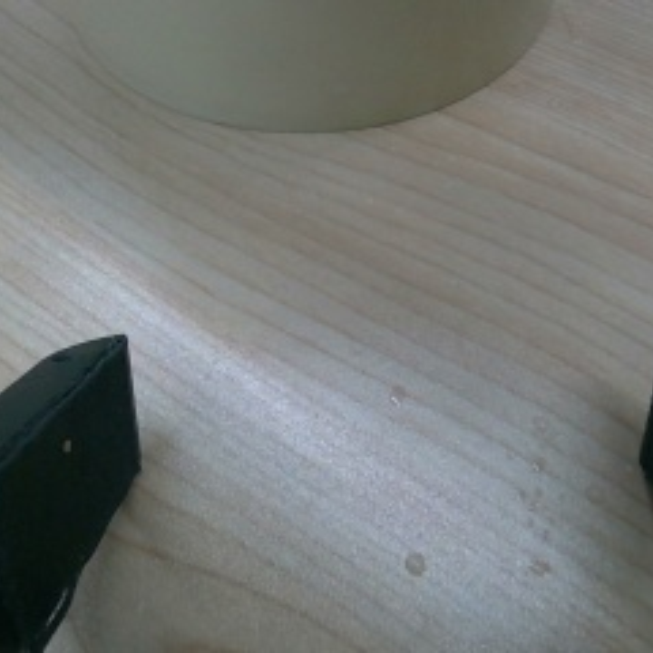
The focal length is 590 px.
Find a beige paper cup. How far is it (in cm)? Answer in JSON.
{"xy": [262, 63], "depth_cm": 12.0}
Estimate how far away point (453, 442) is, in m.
0.101
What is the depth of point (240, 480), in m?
0.098
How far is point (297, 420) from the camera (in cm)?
10.3
